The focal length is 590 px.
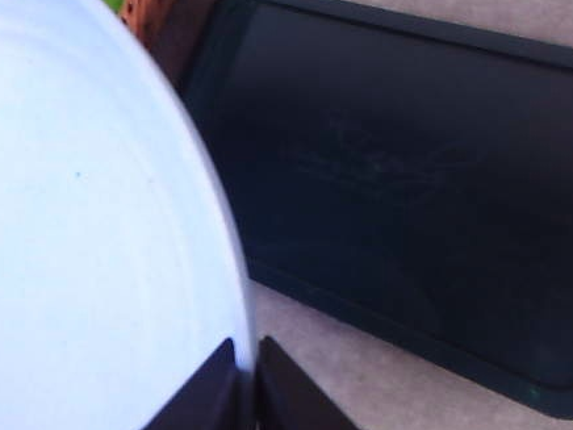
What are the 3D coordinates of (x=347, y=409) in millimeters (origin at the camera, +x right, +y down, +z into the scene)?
(29, 94, 290)

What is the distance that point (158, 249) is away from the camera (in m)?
0.14

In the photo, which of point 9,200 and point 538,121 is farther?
point 538,121

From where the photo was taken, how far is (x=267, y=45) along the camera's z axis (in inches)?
13.69

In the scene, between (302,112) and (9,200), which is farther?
(302,112)

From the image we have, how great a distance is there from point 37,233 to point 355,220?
18.1 cm

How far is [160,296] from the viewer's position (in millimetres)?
143

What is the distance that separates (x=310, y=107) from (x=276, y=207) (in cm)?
5.9

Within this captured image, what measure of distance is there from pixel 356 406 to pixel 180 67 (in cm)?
22.3

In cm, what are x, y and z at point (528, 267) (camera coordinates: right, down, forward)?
(10.9, 2.4, 27.8)

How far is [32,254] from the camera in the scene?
159mm

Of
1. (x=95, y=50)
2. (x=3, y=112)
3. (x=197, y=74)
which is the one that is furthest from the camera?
(x=197, y=74)

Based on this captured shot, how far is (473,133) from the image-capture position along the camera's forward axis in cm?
29.8

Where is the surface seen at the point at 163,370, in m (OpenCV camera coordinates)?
(-0.030, 0.038, 0.142)

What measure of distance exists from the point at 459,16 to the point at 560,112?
0.07 m

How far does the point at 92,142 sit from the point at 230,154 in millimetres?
195

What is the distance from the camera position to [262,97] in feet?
1.12

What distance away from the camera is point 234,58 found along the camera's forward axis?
1.159ft

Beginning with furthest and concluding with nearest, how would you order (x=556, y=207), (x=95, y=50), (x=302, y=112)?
(x=302, y=112) > (x=556, y=207) > (x=95, y=50)

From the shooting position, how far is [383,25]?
0.32 meters

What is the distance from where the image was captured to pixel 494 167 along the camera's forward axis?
0.958ft

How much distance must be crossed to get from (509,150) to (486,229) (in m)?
0.04

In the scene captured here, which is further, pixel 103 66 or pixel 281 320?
pixel 281 320
